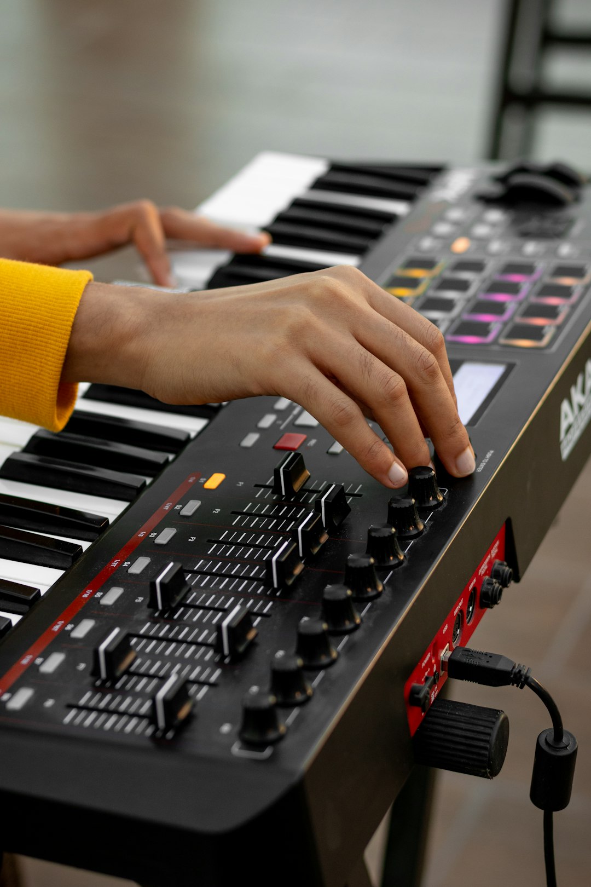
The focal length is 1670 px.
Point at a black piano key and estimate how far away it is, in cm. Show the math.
Location: (97, 453)
Edge pixels: (29, 441), (167, 464)
Size in pixels = √((167 − 29)² + (464 − 441)²) = 140 px
Real size ≈ 7.5 cm
Distance = focal length × real size ÷ size in pixels = 1670 × 7.5 ÷ 140 = 89.5 cm
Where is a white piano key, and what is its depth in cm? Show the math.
Location: (145, 415)
Edge pixels: (76, 404), (204, 426)
Size in pixels = √((204 − 76)² + (426 − 404)²) = 130 px
Real size ≈ 7.3 cm
Distance = focal length × real size ÷ size in pixels = 1670 × 7.3 ÷ 130 = 93.8 cm
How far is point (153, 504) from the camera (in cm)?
82.6
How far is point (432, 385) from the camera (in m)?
0.797
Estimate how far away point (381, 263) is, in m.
1.077
